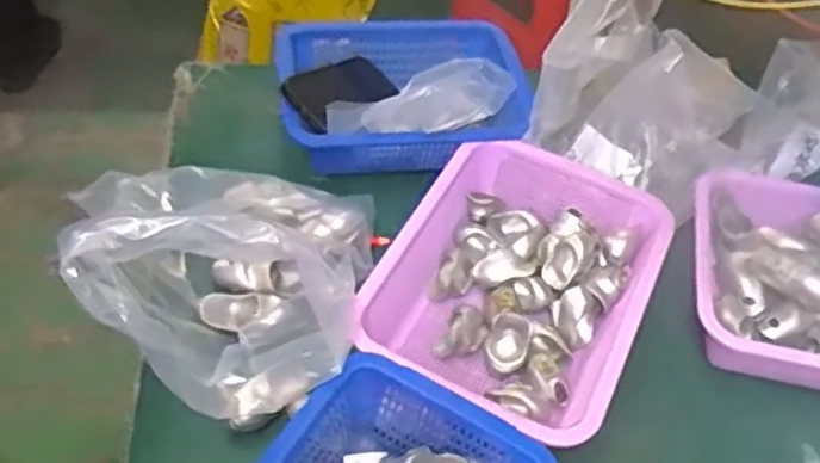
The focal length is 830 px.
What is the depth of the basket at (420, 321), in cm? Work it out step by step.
Opposite edges: (397, 234), (630, 350)
Real size ≈ 24.3 cm
Size in pixels = √((630 − 397)² + (350 − 234)²) = 260 px
Depth = focal length × real size ÷ size in pixels = 830 × 24.3 ÷ 260 = 77.6 cm
